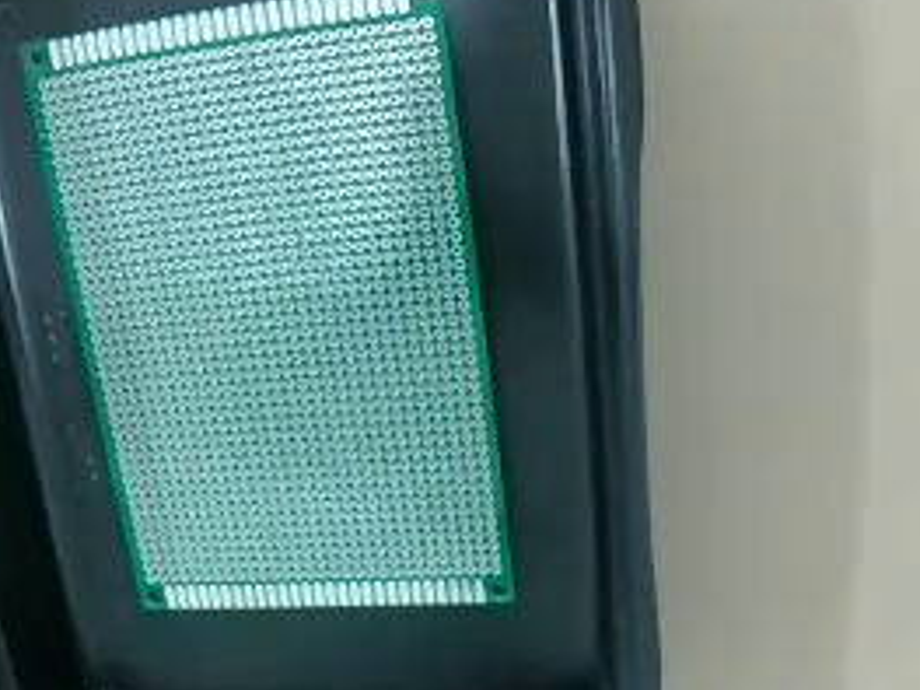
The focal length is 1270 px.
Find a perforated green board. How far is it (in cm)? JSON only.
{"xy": [278, 295], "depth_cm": 23.2}
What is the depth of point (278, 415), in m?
0.24
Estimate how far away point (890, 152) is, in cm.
19.8
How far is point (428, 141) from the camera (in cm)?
21.4
